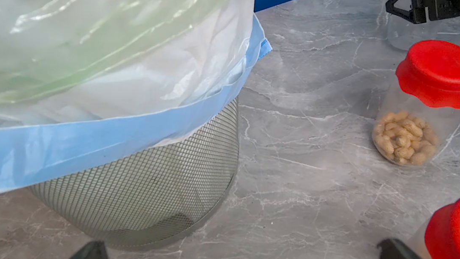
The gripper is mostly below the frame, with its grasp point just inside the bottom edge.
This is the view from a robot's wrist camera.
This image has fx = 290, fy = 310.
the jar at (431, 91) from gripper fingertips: 26.1 cm
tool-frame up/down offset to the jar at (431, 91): down by 3.6 cm
